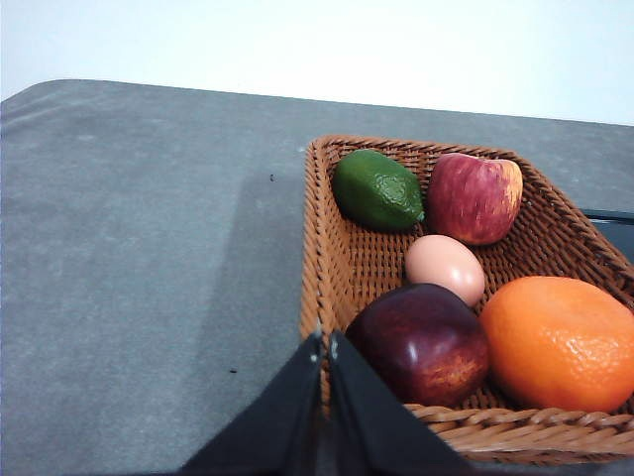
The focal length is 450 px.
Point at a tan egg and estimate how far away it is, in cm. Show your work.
Pixel: (445, 269)
Opposite edges: (407, 251), (484, 282)
Size in pixels = √((484 - 407)² + (282 - 251)²) = 83 px
Physical size ≈ 5.3 cm
Depth = focal length · physical size / size in pixels = 450 · 5.3 / 83 = 28.7 cm
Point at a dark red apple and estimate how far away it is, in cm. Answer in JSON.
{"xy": [421, 342], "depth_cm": 19.8}
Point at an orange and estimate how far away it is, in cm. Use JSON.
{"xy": [560, 342], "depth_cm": 20.7}
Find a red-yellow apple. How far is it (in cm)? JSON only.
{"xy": [475, 196], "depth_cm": 33.1}
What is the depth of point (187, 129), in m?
0.55
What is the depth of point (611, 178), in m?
0.56
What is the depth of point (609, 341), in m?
0.20
